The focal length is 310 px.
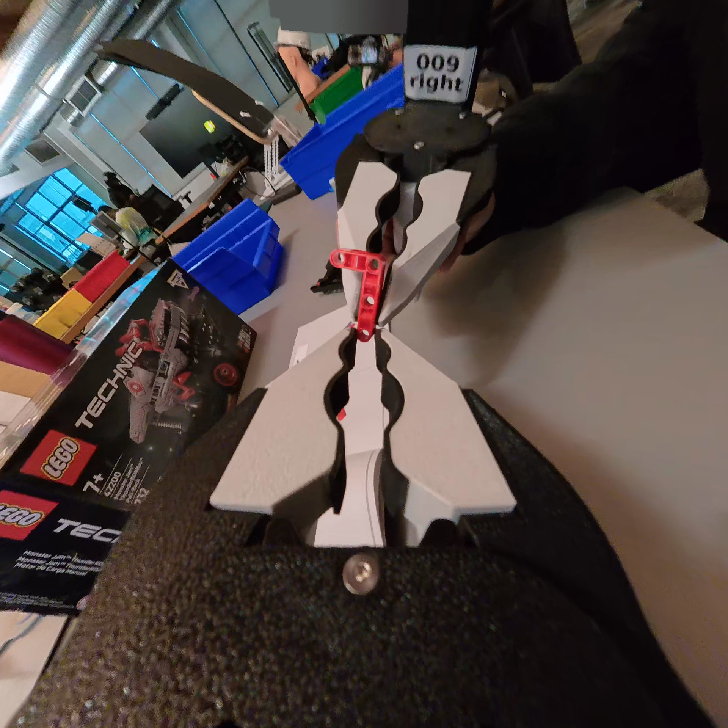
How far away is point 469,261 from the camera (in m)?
0.29

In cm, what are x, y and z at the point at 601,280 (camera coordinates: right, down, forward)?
(16.2, -5.7, 20.8)

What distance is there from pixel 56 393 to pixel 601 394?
36.7 centimetres

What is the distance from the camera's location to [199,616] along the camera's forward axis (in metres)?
0.04

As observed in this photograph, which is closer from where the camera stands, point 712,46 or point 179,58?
point 712,46

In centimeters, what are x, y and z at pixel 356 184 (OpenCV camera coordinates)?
(-0.4, -10.0, 17.0)

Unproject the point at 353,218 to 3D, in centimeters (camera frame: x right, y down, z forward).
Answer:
(-0.5, -7.5, 15.7)

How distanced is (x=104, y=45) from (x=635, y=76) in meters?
1.31

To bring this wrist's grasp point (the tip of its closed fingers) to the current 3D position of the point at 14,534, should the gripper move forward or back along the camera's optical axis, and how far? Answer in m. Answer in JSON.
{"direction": "forward", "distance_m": 0.043}

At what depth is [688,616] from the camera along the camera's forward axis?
0.363ft

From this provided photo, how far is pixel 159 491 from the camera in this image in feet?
0.22

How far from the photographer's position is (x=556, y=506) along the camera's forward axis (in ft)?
0.21

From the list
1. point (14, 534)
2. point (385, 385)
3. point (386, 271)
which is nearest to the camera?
point (385, 385)

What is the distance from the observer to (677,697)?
0.135 ft

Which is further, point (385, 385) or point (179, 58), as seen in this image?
point (179, 58)

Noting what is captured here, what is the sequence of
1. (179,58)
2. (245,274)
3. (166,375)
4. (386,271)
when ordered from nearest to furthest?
1. (386,271)
2. (166,375)
3. (245,274)
4. (179,58)

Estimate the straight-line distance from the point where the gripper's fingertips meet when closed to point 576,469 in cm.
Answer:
12.7

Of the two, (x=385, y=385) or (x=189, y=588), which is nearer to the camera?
(x=189, y=588)

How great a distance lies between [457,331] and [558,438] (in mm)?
110

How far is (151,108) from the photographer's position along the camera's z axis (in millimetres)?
4845

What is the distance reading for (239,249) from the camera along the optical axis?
0.63 m

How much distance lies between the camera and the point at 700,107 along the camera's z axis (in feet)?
0.62

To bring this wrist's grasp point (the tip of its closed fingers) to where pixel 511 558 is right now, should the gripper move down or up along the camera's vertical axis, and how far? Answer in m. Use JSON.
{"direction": "down", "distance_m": 0.050}

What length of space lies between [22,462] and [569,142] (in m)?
0.44

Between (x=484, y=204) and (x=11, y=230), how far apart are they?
298.62 inches

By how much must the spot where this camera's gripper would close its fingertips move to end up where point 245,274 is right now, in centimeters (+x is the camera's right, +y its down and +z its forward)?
(-18.3, -12.4, 32.0)

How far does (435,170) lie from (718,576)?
0.722ft
